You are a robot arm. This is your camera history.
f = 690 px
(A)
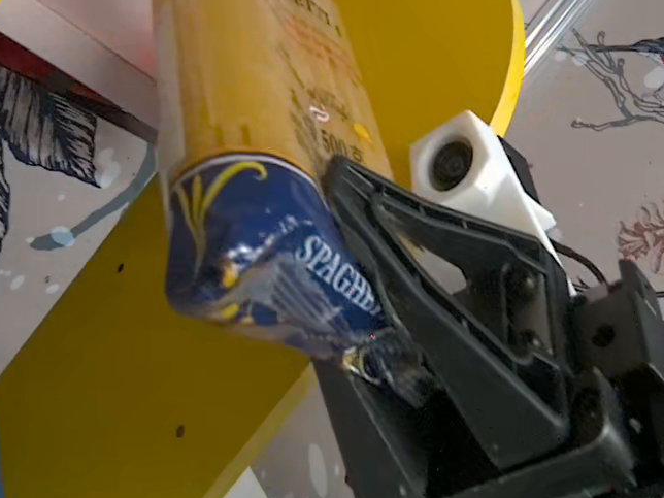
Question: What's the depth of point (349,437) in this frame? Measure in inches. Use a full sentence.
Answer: Seen from the camera, point (349,437) lies at a depth of 7.4 inches.

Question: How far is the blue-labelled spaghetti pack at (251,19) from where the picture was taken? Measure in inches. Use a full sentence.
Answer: The blue-labelled spaghetti pack at (251,19) has a depth from the camera of 6.5 inches.

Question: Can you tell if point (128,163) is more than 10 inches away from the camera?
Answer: Yes

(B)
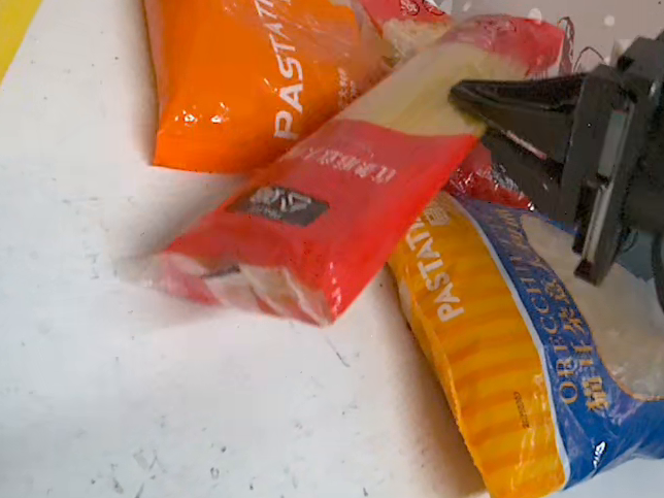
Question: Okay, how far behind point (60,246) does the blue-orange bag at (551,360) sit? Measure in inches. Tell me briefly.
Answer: Depth-wise, the blue-orange bag at (551,360) exceeds point (60,246) by 3.0 inches.

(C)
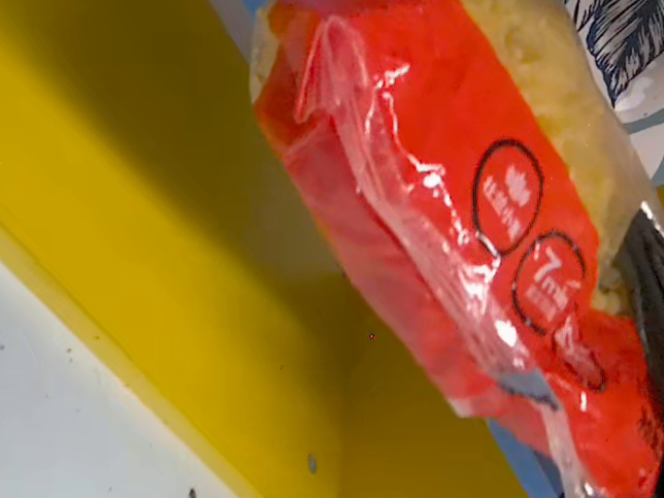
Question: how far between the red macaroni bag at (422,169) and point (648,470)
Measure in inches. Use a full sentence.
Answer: The estimated distance from point (648,470) to the red macaroni bag at (422,169) is 4.3 inches.

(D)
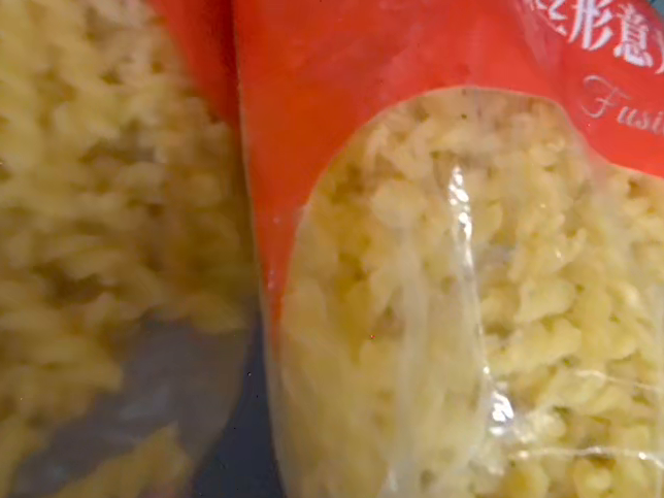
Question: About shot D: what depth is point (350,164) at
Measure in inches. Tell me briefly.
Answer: In camera coordinates, point (350,164) has a depth of 4.2 inches.

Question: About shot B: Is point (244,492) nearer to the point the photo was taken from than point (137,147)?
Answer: Yes

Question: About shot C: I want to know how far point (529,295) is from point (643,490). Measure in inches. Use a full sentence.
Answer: The real-world distance between point (529,295) and point (643,490) is approximately 2.8 inches.

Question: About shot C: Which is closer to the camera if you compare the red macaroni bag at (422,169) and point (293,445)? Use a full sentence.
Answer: Between the red macaroni bag at (422,169) and point (293,445), the one closer to the camera is the red macaroni bag at (422,169).

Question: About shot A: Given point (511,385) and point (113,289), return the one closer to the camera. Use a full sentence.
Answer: Of point (511,385) and point (113,289), the camera is closer to point (511,385).

